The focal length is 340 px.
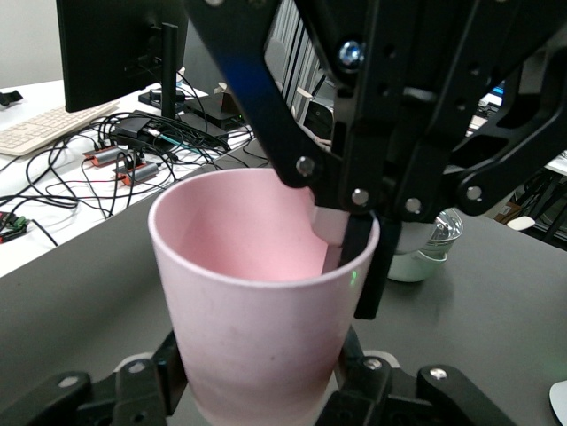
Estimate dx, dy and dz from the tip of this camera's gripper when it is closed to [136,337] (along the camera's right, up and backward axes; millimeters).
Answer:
(-228, -131, -381)

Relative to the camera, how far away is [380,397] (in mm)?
95

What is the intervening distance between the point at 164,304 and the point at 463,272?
73.9 centimetres

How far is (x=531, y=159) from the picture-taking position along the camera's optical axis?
119 mm

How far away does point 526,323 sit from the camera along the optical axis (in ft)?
2.60

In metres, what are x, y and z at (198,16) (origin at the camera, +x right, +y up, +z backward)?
(-0.023, 0.052, -0.089)

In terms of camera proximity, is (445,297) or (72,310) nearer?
(72,310)

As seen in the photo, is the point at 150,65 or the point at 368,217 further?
the point at 150,65

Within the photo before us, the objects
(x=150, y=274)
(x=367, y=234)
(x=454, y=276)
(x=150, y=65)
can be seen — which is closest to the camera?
(x=367, y=234)

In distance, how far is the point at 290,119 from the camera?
10.0 cm

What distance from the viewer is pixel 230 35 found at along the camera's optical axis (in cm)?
9.2

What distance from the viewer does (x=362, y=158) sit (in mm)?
99

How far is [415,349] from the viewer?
2.158 ft

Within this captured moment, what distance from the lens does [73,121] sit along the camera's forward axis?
38.63 inches

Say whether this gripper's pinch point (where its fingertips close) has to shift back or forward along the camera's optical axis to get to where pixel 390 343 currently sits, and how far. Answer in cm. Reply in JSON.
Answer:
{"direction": "forward", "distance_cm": 49.3}

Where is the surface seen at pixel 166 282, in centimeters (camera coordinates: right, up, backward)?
(-3.3, -1.8, -9.5)

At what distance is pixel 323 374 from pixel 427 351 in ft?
2.11

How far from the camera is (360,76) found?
0.10m

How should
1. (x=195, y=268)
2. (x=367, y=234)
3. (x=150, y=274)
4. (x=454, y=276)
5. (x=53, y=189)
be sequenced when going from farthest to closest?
(x=454, y=276), (x=53, y=189), (x=150, y=274), (x=367, y=234), (x=195, y=268)

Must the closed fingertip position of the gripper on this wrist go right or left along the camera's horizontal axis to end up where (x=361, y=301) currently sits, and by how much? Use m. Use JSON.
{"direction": "right", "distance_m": 0.038}

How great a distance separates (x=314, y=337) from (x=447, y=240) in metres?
0.71

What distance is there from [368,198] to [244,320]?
5.2 cm

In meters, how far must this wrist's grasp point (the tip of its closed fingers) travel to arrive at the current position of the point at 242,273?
0.04

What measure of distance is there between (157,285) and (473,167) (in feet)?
2.01

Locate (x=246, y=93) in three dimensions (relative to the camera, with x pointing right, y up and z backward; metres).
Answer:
(-0.011, 0.035, -0.098)

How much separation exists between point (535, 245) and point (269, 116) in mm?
1295

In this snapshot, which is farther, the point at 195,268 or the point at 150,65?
the point at 150,65
